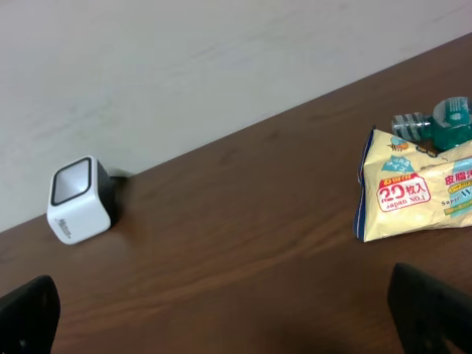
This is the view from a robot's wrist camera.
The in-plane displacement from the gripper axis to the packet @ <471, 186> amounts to 198 mm right and 38 mm down.
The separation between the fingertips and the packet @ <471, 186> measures 256 mm.
